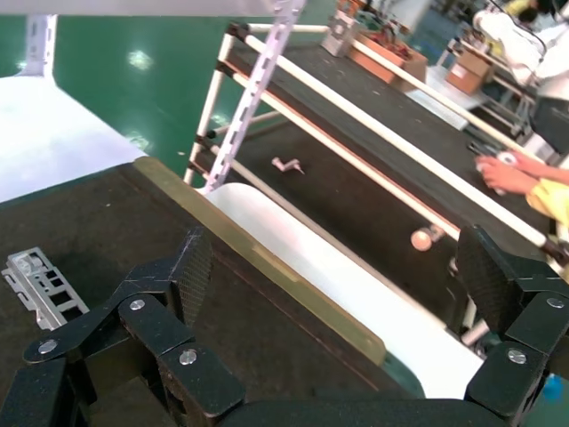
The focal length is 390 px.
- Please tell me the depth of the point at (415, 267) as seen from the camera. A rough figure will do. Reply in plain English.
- Roughly 148 cm.
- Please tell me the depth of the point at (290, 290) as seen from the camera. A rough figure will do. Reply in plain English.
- Roughly 51 cm.
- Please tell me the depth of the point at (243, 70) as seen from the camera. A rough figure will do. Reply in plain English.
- Roughly 112 cm.
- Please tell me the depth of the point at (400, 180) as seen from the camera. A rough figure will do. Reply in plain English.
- Roughly 102 cm.
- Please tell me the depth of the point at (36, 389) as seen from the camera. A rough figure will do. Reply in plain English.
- Roughly 8 cm.
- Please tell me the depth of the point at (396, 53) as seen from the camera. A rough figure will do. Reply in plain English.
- Roughly 170 cm.
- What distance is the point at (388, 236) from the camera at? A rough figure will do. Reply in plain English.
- Depth: 153 cm.
